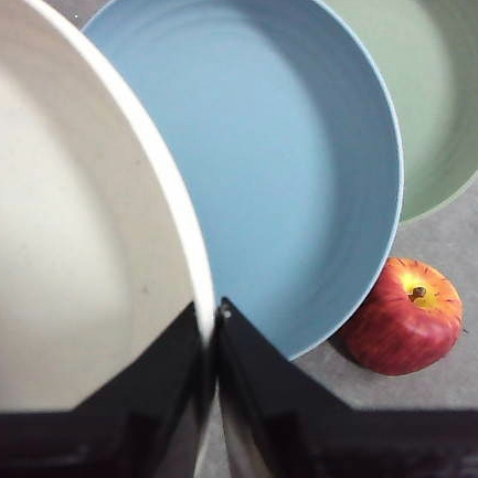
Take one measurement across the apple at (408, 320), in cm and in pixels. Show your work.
True size: about 7.7 cm
Endpoints: (374, 371), (441, 274)
Size in pixels = sqrt((441 - 374)^2 + (371 - 274)^2) = 118 px
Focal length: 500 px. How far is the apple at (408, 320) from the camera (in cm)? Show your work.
Distance = focal length * true size / size in pixels = 500 * 7.7 / 118 = 32.6 cm
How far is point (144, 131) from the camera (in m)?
0.113
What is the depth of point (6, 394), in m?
0.181
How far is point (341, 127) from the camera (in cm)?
22.6
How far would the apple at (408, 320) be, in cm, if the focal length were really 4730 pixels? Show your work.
Distance = focal length * true size / size in pixels = 4730 * 7.7 / 118 = 308.7 cm
